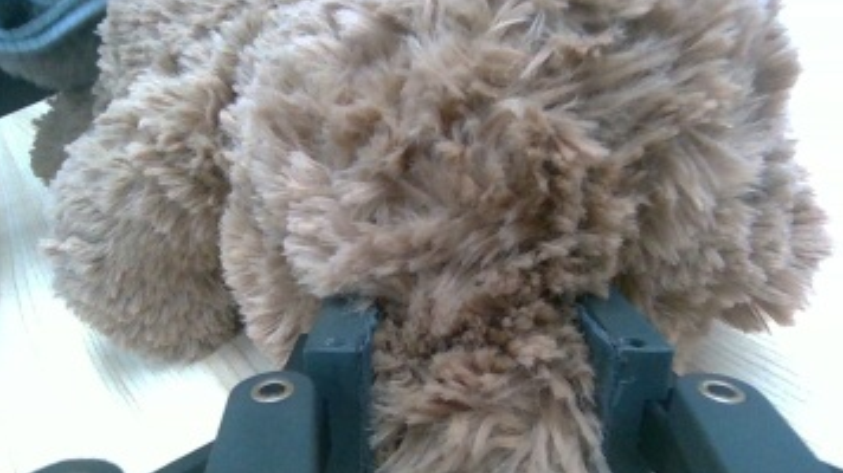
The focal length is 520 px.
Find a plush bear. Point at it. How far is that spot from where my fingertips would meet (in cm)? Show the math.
Where the fingertips would meet: at (461, 306), depth ~ 11.2 cm
Plush bear: at (453, 145), depth ~ 7.7 cm
Ahead = object depth - fingertip depth = 7.7 - 11.2 = -3.5 cm
Right of the fingertips ~ -0.4 cm
Down from the fingertips ~ -2.6 cm
Total distance = sqrt(ahead**2 + right**2 + down**2) = sqrt((-3.5)**2 + (-0.4)**2 + (-2.6)**2) = 4.4 cm
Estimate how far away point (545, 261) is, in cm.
8.2
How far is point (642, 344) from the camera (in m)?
0.072
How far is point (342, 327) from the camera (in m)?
0.077
